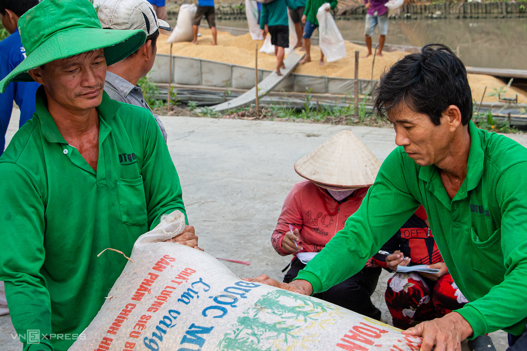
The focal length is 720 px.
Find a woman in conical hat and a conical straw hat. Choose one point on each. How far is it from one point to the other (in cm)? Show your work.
Woman in conical hat: at (330, 214), depth ~ 356.2 cm
Conical straw hat: at (340, 163), depth ~ 352.9 cm
Difference across the image ~ 25.7 cm
Depth difference = 356.2 - 352.9 = 3.3 cm
Straight-line distance = sqrt(difference across the image**2 + depth difference**2) = sqrt(25.7**2 + 3.3**2) = 25.9 cm
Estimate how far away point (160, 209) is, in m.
3.161
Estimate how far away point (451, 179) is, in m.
3.122
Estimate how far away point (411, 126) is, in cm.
304.4
